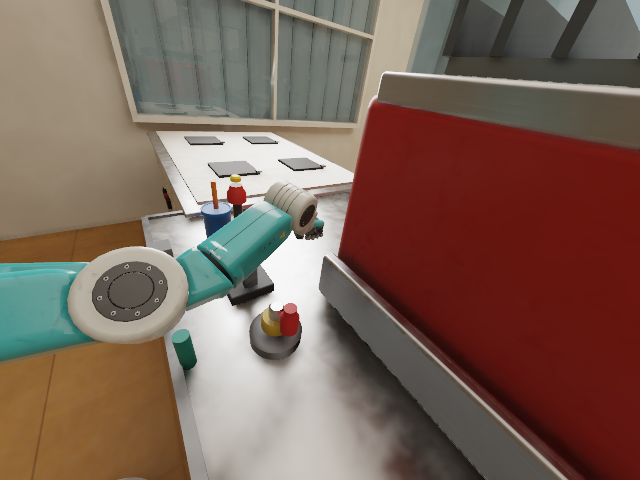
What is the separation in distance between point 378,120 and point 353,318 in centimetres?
41.0

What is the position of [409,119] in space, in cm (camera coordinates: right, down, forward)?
(14.4, -19.4, 38.7)

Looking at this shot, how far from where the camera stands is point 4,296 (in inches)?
6.71

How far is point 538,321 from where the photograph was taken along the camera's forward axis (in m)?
0.307

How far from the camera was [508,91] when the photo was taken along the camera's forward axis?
28.0 centimetres

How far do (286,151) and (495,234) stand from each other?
5.671 feet

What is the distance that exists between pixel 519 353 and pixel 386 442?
0.268 metres

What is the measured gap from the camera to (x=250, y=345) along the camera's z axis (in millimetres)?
540

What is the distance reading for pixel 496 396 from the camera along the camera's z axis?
1.227 feet

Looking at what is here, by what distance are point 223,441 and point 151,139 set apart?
6.498 feet

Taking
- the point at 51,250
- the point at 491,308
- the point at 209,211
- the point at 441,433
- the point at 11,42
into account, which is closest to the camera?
the point at 491,308

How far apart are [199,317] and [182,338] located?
15.1cm

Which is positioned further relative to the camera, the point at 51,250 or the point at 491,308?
the point at 51,250

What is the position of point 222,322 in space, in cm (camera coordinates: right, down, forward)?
(-23.5, 19.9, 58.0)

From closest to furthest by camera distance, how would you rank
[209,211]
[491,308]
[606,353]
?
[606,353] < [491,308] < [209,211]

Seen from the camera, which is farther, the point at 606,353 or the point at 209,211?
the point at 209,211

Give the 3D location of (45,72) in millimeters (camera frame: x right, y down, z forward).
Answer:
(-1822, -1112, 1598)

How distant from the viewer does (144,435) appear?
1017 millimetres

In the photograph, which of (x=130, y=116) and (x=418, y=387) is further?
(x=130, y=116)

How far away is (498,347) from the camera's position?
0.355 meters

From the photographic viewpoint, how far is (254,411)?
1.428 feet

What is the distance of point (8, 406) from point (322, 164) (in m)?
1.902

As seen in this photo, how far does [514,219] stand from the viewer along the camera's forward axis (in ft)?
0.996
